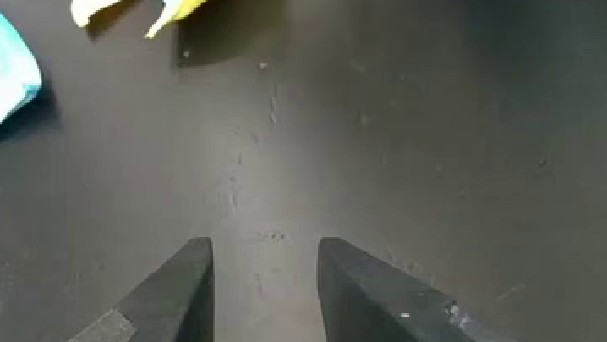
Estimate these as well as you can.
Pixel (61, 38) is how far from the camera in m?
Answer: 0.306
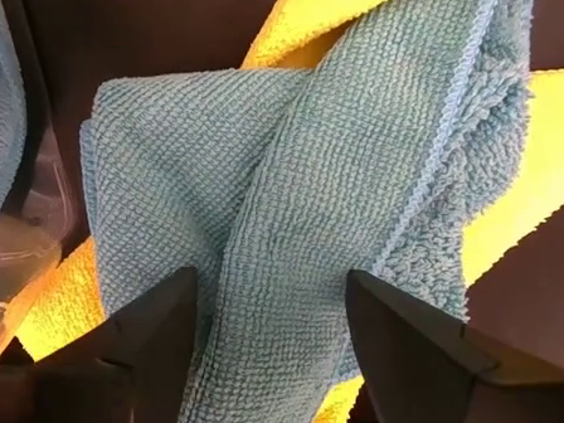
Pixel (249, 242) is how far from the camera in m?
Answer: 0.102
